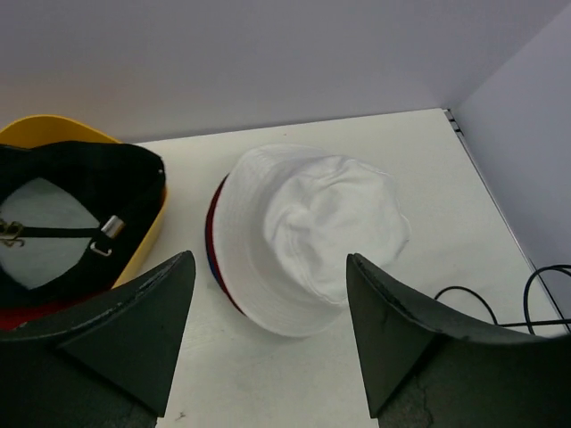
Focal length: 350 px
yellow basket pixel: [45, 132]
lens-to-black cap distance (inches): 15.8
